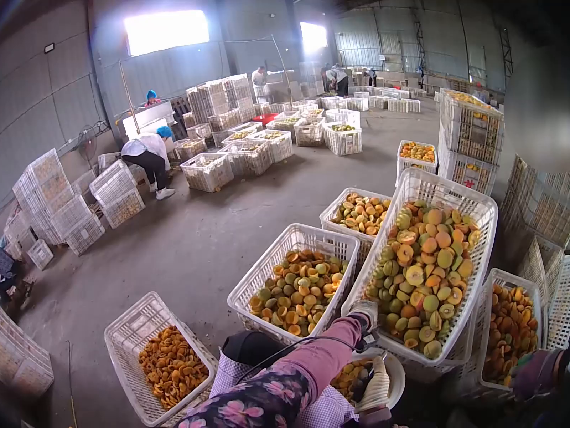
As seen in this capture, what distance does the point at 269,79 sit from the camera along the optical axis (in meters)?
4.682

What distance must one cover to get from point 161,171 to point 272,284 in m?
2.013

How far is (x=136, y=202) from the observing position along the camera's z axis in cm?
205.9

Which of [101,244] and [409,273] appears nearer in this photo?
[409,273]

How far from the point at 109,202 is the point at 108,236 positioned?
0.380 metres

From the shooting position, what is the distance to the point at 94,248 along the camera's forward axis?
1.652m

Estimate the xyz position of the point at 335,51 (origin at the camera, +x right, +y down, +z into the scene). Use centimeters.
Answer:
(265.8, -825.3, 865.3)

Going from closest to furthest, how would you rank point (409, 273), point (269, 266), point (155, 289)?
1. point (409, 273)
2. point (269, 266)
3. point (155, 289)

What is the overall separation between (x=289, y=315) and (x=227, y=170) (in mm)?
1747

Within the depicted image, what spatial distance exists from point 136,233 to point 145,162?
929 millimetres

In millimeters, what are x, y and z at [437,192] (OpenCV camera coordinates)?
(512, -75, 599)

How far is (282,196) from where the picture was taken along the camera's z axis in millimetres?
1861

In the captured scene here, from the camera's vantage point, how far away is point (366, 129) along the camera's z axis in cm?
301.0

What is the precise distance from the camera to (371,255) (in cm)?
58.6

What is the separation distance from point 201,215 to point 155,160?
102.4 centimetres

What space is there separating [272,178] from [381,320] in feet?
5.823

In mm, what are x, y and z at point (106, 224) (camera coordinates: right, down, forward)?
(-2254, 117, 2080)

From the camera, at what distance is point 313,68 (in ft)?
20.264

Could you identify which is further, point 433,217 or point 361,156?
point 361,156

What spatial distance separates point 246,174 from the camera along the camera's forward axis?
225.5cm

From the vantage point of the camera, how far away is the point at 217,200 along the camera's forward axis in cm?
200.9

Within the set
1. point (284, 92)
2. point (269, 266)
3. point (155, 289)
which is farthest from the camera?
point (284, 92)
